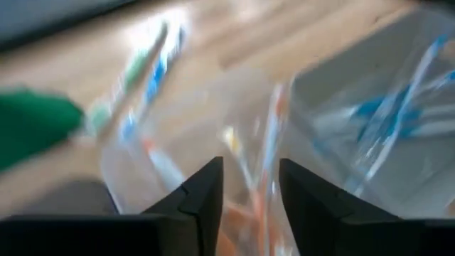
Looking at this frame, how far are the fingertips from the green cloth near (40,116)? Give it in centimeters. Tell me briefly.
Measured at the fingertips, my distance to the green cloth near (40,116) is 24.9 cm.
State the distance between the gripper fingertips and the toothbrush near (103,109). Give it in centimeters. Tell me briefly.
The toothbrush near (103,109) is located 22.2 cm from the end effector's fingertips.
